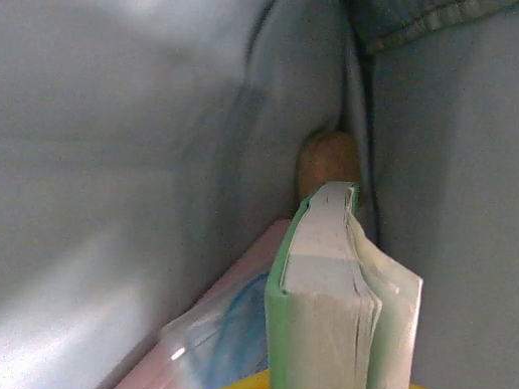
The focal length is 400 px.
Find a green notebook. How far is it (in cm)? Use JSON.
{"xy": [342, 302], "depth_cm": 5.2}
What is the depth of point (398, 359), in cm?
6.0
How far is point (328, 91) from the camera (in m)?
0.236
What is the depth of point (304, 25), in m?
0.195
